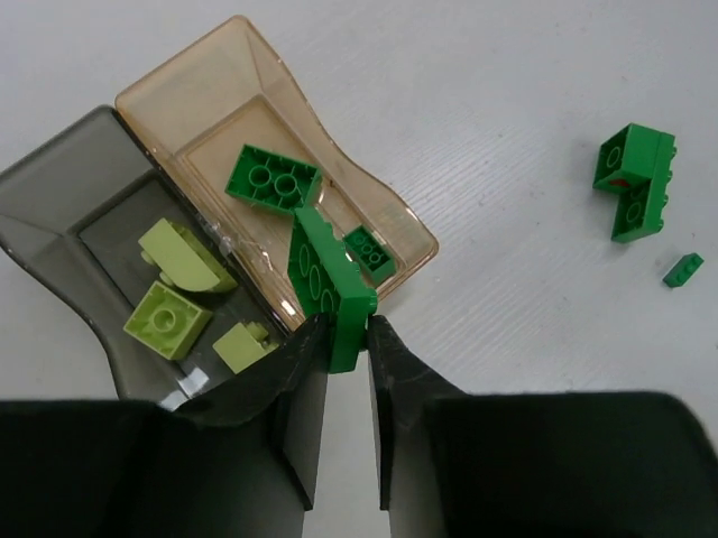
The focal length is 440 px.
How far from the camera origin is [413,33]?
296 mm

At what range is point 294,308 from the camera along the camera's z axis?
259 mm

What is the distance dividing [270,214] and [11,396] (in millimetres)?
183

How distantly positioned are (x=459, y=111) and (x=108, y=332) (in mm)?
247

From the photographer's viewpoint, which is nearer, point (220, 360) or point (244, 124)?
point (220, 360)

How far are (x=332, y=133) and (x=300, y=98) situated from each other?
0.057 m

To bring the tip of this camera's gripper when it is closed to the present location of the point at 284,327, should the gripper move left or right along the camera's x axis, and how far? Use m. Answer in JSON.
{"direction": "left", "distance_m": 0.030}

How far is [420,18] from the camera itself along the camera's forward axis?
0.298 m

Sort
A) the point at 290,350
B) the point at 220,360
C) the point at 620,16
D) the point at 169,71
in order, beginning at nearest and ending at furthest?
1. the point at 290,350
2. the point at 169,71
3. the point at 220,360
4. the point at 620,16

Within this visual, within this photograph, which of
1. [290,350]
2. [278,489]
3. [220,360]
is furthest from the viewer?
[220,360]

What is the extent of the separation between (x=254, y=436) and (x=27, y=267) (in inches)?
7.72

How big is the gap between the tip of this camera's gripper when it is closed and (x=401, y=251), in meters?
0.127

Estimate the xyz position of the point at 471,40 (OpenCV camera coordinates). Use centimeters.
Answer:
(7.5, -16.0, 29.8)

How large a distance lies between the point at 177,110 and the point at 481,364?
0.231m

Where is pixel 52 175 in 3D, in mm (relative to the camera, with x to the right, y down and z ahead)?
(-156, -50, 219)

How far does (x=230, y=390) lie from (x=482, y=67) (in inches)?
11.32

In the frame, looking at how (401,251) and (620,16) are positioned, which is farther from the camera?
(620,16)

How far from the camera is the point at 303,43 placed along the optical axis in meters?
0.291

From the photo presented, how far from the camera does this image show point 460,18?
300 mm

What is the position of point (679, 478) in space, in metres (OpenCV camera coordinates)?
(0.022, 0.014, 0.030)

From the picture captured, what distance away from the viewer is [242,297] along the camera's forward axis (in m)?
0.264

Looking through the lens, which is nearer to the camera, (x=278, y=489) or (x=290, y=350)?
(x=278, y=489)

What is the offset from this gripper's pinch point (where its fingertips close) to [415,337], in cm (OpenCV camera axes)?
(3.8, 2.2, 11.8)

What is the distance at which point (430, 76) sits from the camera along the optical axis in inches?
11.51

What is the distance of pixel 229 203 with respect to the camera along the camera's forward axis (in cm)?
27.1

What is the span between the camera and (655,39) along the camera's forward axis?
30.5cm

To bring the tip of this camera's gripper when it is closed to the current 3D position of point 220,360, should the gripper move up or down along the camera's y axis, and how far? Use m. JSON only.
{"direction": "down", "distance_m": 0.034}
